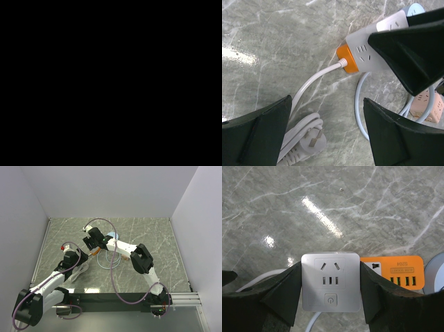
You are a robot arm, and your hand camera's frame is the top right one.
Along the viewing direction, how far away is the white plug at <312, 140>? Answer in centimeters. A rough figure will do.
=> roughly 17 centimeters
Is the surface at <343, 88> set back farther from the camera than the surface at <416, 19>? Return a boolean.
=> true
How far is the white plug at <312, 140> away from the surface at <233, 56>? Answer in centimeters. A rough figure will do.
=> roughly 14 centimeters
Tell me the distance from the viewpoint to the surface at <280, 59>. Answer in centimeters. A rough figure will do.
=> roughly 18 centimeters
